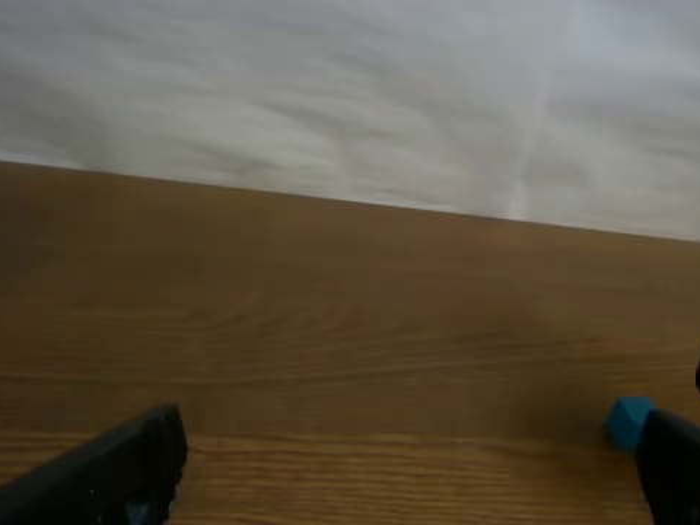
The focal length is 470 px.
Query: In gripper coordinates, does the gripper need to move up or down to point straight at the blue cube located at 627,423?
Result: down
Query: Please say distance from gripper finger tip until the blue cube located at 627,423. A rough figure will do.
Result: 30 cm
